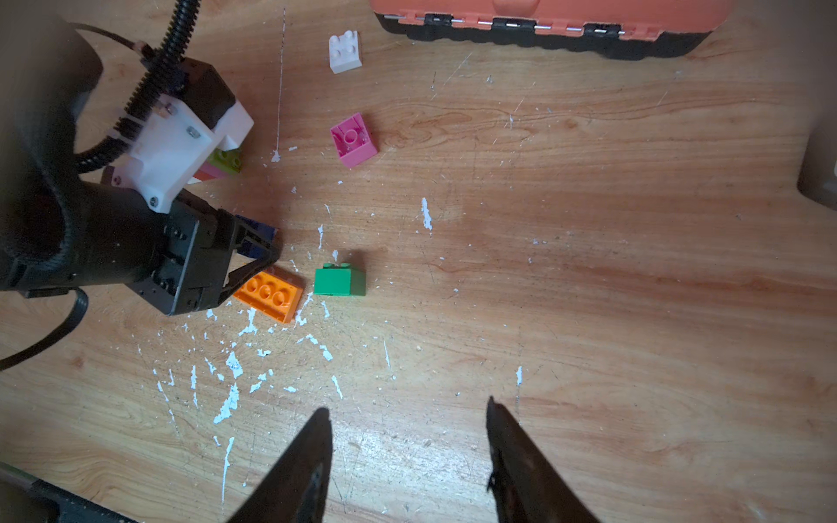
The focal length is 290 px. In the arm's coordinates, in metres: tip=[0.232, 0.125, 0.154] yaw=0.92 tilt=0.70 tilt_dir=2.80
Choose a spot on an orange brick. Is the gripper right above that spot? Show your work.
Orange brick: pixel (266, 293)
Where the gripper would land: (456, 361)
Gap right in the image ≈ -0.176 m
Gap up in the image ≈ 0.051 m
Image right, in the arm's axes = (cos(yaw), sin(yaw)) = (cos(0.92), sin(0.92)) = (0.606, 0.796)
Image up, in the arm's axes = (-sin(yaw), cos(yaw)) = (-0.796, 0.606)
Move = gap right × image right + gap up × image up = -0.176 × (0.606, 0.796) + 0.051 × (-0.796, 0.606) = (-0.147, -0.109) m
Target = tip + move = (0.232, 0.125) + (-0.147, -0.109) = (0.085, 0.016) m
Distance to move = √((-0.147)² + (-0.109)²) = 0.183 m
Lined up (within 0.02 m)? 0.183 ≥ 0.02, so no
